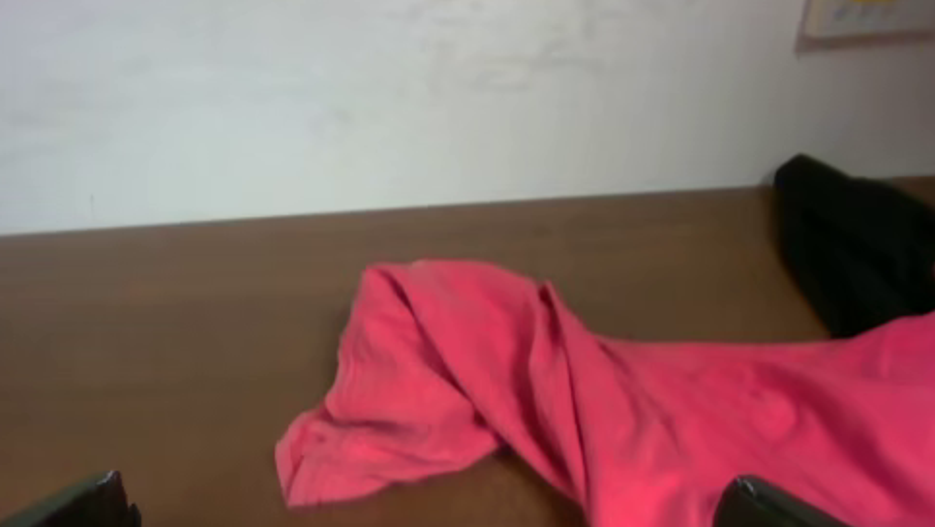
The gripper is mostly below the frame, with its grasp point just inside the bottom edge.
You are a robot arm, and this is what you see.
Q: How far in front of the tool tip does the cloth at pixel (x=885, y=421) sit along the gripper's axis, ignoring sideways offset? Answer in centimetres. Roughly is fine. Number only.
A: 18
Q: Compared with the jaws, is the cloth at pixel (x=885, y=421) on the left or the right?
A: right
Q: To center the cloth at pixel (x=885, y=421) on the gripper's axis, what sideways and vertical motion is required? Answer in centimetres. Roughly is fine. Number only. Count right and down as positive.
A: (23, 12)
